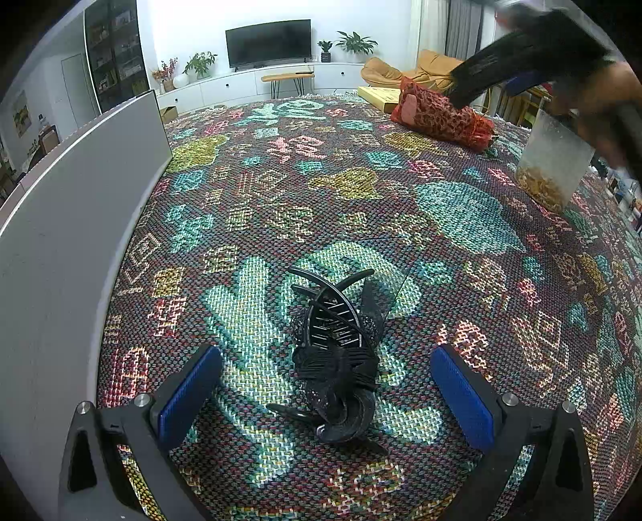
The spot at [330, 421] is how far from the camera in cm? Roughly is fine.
8
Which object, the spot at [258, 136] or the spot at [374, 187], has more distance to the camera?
spot at [258, 136]
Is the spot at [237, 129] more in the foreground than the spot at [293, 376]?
No
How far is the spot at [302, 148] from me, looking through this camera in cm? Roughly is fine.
23
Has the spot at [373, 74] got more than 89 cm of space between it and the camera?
Yes
